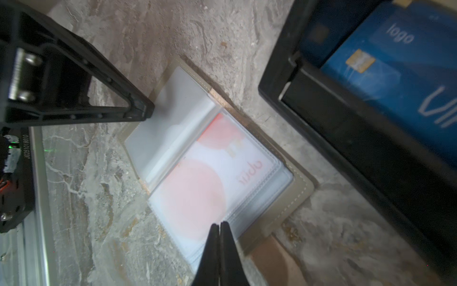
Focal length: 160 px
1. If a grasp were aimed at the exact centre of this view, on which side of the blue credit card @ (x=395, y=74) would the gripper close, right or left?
left
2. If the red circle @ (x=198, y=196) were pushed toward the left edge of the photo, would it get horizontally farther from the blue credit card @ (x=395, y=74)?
yes
